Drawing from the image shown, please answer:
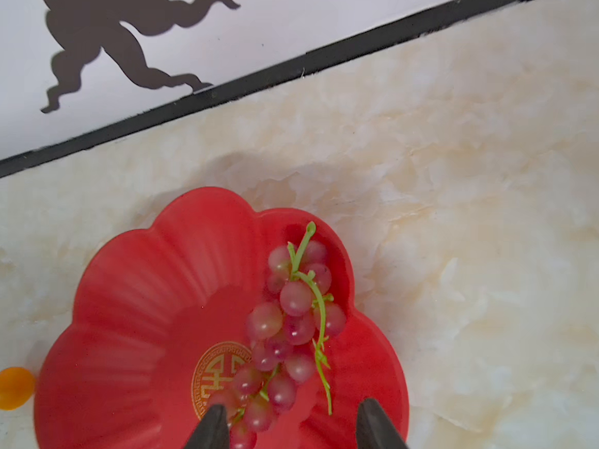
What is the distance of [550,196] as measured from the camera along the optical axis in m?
0.229

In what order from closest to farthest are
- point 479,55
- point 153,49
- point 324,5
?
point 479,55, point 324,5, point 153,49

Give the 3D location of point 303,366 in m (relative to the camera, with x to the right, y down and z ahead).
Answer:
(0.002, 0.078, 0.206)

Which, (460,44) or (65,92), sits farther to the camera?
(65,92)

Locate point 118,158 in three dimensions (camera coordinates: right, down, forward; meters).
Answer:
(-0.190, -0.065, 0.360)

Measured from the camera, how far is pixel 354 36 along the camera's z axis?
1.090ft

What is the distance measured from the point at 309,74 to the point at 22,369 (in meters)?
0.361

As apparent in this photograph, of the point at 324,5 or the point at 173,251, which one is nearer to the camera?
the point at 173,251

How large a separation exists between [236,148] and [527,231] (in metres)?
0.234

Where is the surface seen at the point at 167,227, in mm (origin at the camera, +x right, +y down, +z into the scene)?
(-101, 2, 260)

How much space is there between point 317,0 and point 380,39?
0.214 feet

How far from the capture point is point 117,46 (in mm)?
329

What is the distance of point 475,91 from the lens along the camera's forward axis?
26.3cm

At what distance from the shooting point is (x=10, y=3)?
0.285 metres

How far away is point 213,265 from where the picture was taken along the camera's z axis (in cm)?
27.3

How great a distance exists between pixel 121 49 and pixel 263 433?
34.1cm

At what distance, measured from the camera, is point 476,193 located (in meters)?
0.243

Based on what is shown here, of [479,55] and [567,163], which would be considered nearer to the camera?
[567,163]

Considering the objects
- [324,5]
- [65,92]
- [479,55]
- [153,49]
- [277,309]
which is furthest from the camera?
[65,92]

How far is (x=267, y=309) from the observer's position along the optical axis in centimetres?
19.9

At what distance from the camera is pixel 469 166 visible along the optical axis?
9.81 inches

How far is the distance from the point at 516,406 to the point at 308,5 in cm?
32.3

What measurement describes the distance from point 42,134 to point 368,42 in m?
0.393
